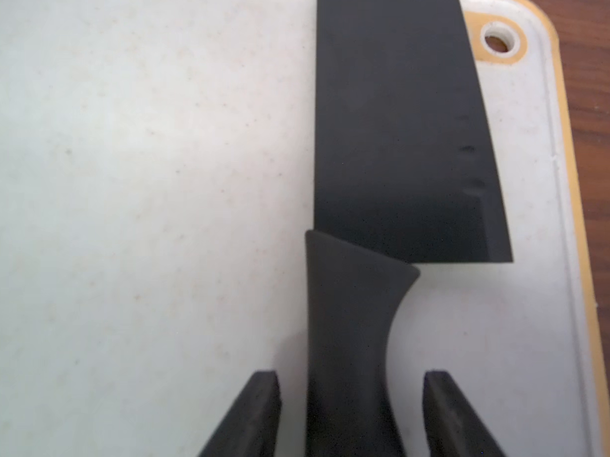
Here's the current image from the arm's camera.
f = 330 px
Operator: Along the tool's pointing axis, how far past the tip is the cutting board at <82, 149>?
a: 4.6 cm b: 2.5 cm c: 8.4 cm
Robot: a
Operator: Along the tool's pointing axis, how far past the tip is the knife at <391, 97>?
a: 7.0 cm b: 4.3 cm
Robot: a
Operator: Relative to my fingertips, how far to the side is the cutting board at <82, 149>?
a: 8.9 cm to the left b: 8.9 cm to the right
Robot: a
Operator: From the jaws, how far left or right is the knife at <391, 97>?
a: 2.1 cm to the left b: 2.1 cm to the right
Robot: b
